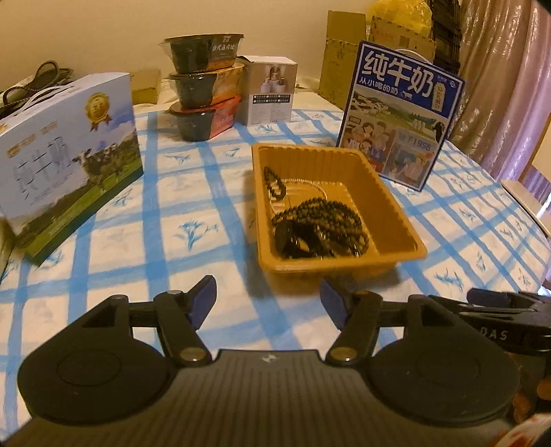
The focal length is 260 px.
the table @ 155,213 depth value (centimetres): 37.5
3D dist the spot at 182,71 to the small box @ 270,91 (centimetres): 24.2
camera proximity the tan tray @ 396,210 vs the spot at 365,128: tan tray @ 396,210
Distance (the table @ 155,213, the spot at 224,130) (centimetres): 32.6
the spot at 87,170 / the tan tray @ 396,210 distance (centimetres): 46.8
